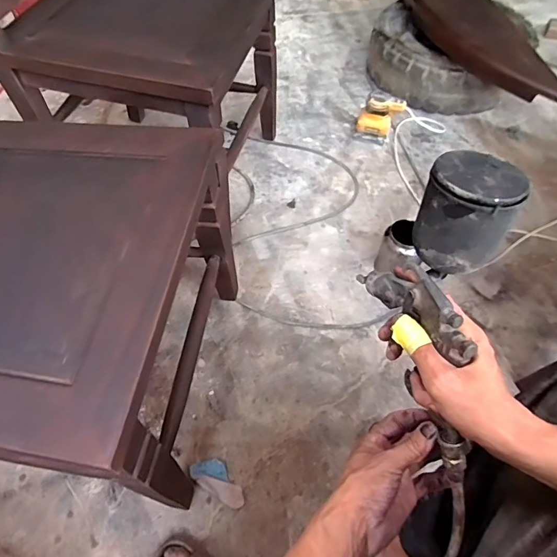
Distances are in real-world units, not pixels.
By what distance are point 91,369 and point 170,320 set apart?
1.813 ft

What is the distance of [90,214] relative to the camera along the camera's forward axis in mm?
520

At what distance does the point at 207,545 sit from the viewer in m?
0.738

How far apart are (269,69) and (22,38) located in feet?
1.907

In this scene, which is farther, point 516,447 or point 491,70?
point 491,70

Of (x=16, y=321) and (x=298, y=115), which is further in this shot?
(x=298, y=115)

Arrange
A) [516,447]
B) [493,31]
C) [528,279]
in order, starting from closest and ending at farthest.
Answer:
[516,447]
[528,279]
[493,31]

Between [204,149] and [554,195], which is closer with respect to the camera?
[204,149]

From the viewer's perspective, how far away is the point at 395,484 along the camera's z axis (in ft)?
1.284

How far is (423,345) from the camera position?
37.1 cm

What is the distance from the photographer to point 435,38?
140.1 cm

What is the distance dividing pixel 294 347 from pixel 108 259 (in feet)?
1.739

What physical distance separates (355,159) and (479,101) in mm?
490

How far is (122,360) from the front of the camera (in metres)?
0.429

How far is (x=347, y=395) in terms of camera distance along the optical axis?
881 millimetres

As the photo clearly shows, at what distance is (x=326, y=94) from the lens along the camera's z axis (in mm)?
1477

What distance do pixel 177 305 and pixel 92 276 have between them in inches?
20.29

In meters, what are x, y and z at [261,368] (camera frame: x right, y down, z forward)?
(-0.037, 0.193, 0.913)

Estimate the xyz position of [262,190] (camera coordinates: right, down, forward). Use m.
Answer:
(-0.048, -0.255, 1.197)

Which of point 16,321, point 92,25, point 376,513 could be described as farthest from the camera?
point 92,25

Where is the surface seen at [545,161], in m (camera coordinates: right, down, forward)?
(0.812, -0.358, 1.288)

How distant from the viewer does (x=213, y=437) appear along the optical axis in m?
0.831

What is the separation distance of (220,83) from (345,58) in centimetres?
109.3
